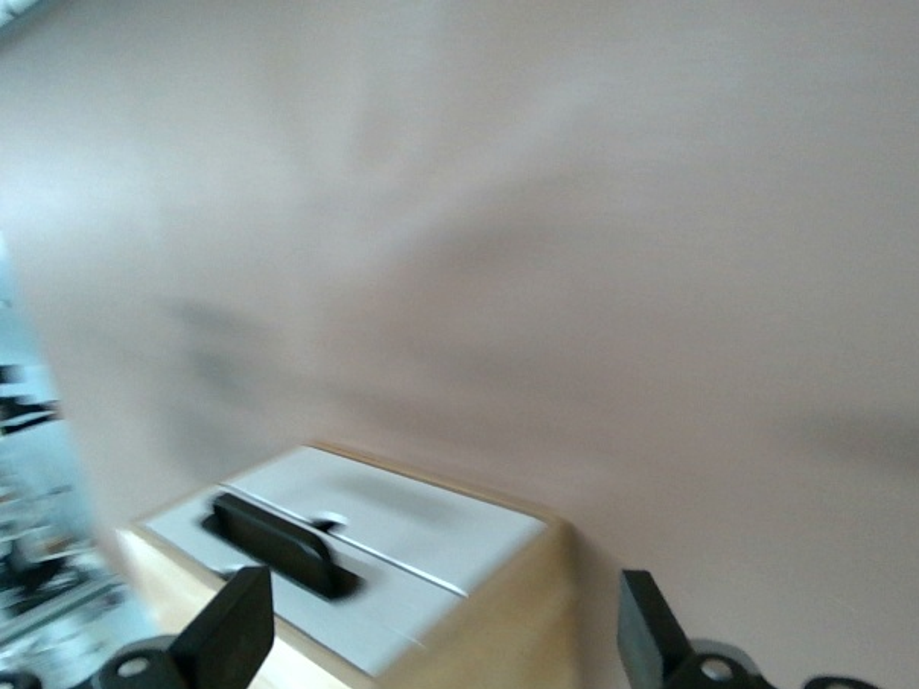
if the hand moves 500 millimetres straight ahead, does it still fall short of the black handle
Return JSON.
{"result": false}
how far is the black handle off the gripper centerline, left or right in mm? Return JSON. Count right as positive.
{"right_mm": -140}
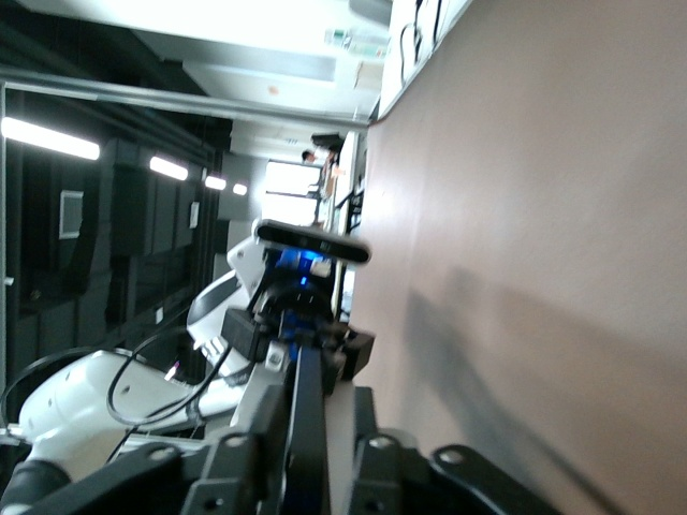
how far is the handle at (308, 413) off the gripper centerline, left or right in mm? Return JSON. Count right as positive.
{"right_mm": -2}
